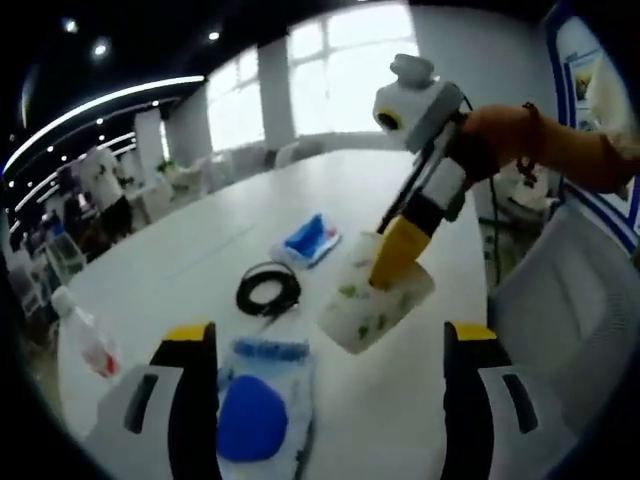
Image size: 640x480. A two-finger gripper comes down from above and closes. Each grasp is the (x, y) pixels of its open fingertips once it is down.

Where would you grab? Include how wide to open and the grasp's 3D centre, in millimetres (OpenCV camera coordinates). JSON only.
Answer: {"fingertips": [[268, 298], [309, 276]], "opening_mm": 77, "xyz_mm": [-63, 85, 330]}

